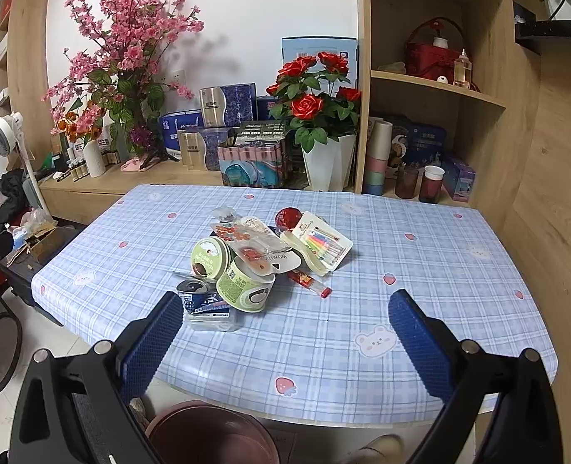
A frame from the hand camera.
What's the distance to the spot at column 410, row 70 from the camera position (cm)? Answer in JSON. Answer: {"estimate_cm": 65.8}
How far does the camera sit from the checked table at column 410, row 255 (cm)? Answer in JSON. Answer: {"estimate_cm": 50.1}
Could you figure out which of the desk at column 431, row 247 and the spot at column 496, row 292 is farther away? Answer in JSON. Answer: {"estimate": "desk at column 431, row 247"}
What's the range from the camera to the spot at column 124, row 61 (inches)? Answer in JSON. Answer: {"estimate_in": 27.4}
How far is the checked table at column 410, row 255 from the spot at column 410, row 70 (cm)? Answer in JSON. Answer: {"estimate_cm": 62.5}
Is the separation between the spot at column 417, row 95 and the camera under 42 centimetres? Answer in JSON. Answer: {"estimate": false}
